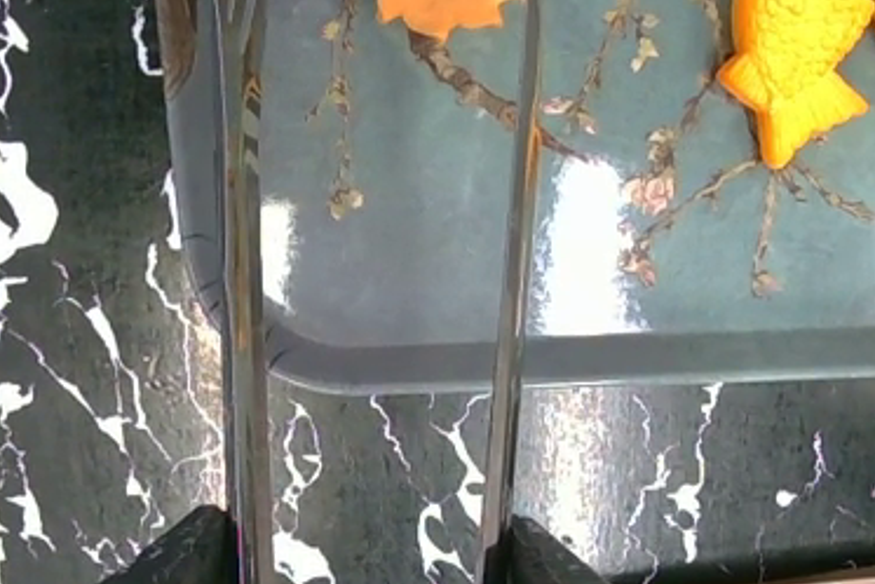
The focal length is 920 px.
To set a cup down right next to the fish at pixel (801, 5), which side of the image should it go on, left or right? Right.
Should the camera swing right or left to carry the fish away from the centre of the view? Left.
